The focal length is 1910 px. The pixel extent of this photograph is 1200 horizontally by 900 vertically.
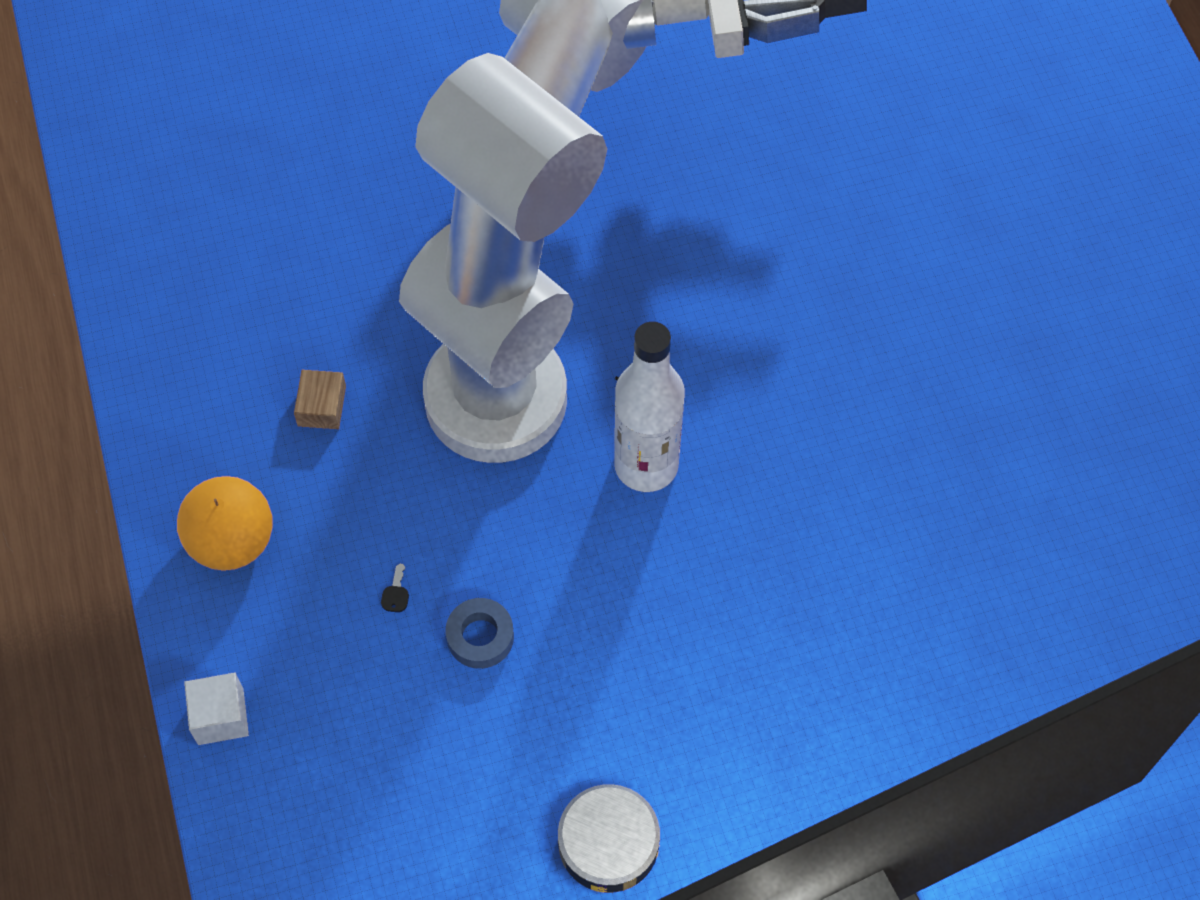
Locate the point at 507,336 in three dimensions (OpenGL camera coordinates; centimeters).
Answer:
(-7.7, 9.4, -158.2)

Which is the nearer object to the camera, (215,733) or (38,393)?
(215,733)

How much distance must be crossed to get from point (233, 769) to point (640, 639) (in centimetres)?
37.1

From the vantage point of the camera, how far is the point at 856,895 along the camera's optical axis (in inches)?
51.58

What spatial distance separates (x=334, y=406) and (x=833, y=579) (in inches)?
19.12

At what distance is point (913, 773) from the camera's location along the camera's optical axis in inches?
64.51

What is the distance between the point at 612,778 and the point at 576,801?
56 mm

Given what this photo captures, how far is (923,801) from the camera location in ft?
3.898

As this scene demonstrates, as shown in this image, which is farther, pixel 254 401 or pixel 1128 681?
pixel 254 401

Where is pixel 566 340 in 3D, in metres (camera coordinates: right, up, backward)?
(-0.032, 0.105, -1.834)

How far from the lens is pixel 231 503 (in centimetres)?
167.1

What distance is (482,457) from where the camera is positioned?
176.2 cm

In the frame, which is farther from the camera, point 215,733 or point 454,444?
point 454,444

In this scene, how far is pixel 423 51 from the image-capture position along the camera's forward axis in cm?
199.2

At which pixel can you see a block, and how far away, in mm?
[320,399], 1772 mm

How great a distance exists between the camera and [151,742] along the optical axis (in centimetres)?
236.5

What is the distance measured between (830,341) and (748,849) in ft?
1.655

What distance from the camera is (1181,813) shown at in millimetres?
1623

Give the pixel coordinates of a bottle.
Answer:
[648,413]
